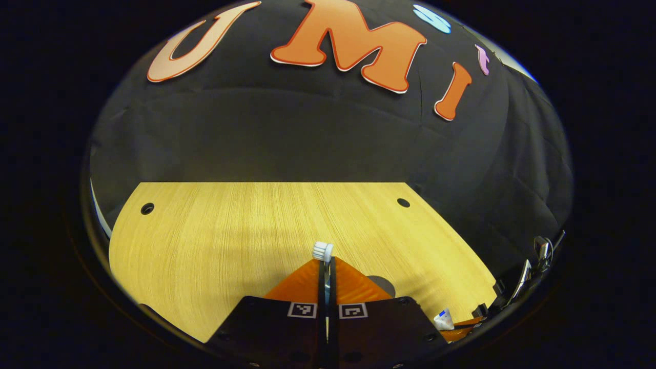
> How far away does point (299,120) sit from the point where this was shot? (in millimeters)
Approximately 366 millimeters
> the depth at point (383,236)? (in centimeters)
Approximately 40.5 centimeters
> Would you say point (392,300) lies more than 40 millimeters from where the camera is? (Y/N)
Y
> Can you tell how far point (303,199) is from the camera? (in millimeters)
Approximately 459 millimeters
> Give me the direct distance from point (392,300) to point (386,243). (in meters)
Approximately 0.355 meters
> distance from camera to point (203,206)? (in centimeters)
Approximately 33.8 centimeters
